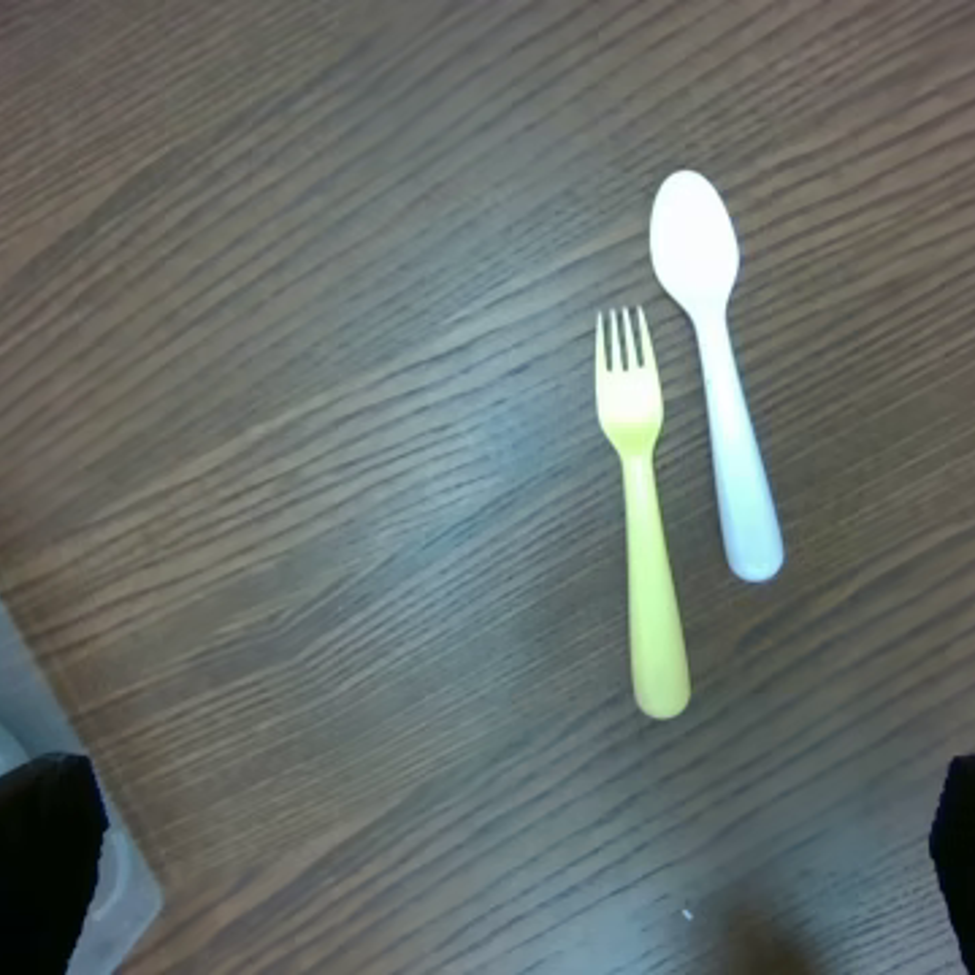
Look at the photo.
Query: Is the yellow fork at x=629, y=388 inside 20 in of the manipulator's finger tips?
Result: yes
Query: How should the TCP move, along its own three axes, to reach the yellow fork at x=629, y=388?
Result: 1.9 in right, 1.5 in down and 10.2 in forward
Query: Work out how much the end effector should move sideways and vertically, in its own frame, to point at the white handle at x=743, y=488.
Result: 3.6 in right and 2.9 in down
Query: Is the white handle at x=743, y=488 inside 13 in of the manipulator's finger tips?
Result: yes
